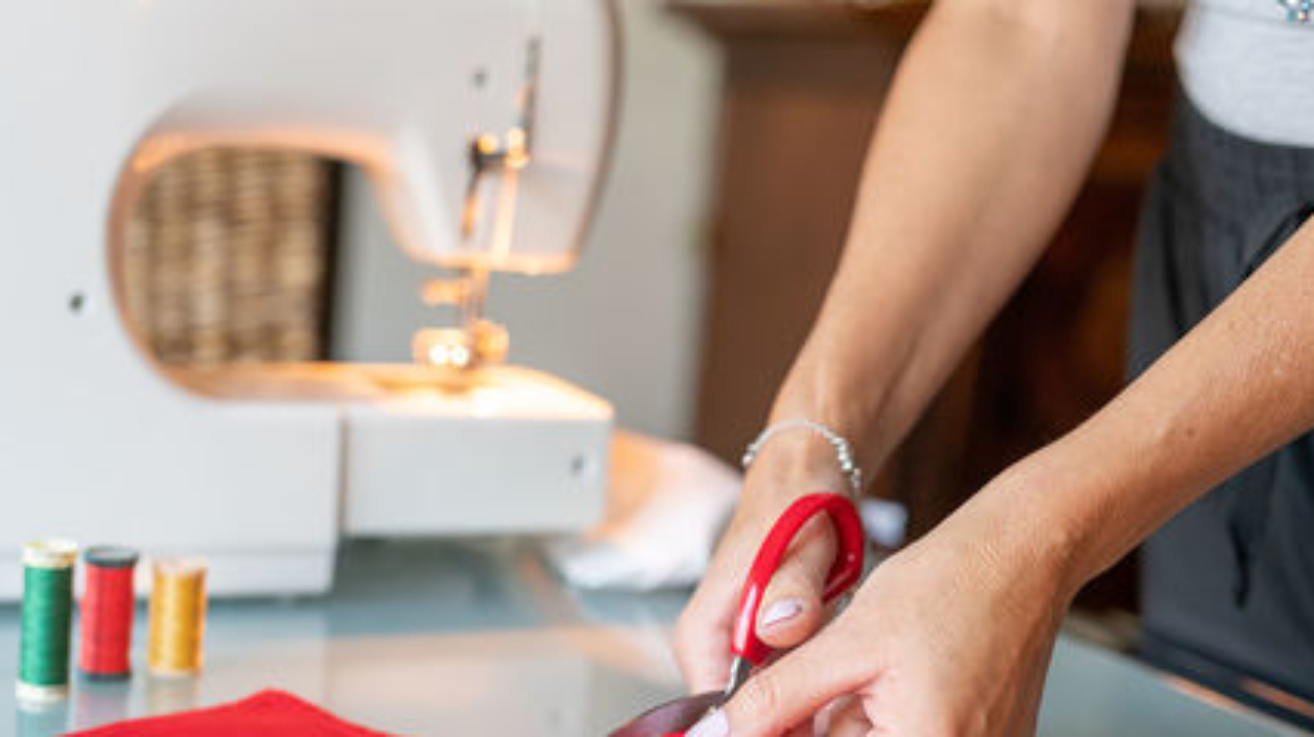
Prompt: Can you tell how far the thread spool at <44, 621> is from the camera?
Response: roughly 125.4 cm

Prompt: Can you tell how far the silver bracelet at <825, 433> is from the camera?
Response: roughly 124.3 cm

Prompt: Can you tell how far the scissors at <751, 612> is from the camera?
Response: roughly 113.4 cm

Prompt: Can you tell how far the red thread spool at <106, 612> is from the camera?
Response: roughly 129.1 cm

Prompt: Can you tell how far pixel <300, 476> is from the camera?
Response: roughly 149.7 cm

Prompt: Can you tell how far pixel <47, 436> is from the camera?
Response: roughly 144.2 cm

